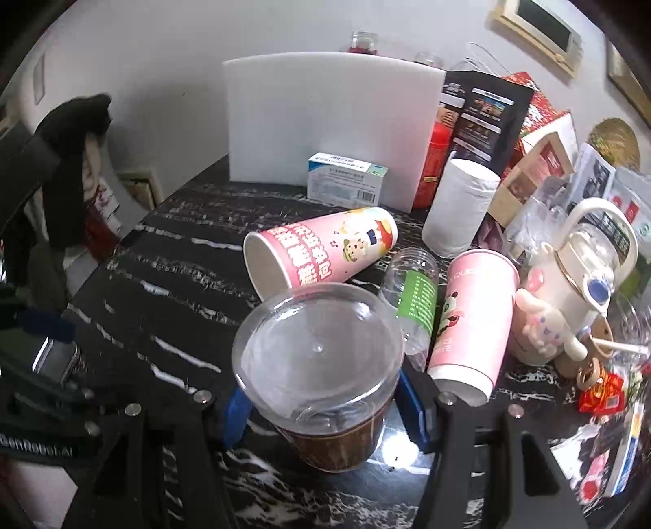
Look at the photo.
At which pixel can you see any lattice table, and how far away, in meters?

not found

how much further back is point x=215, y=305 compared to the pink paper cup at x=322, y=248
(in meters)

0.040

Compute the depth of point x=168, y=301 in camera coordinates. (in meters)

0.256

Can you tell how far point x=321, y=105 is from the camera? (in meters)

0.314

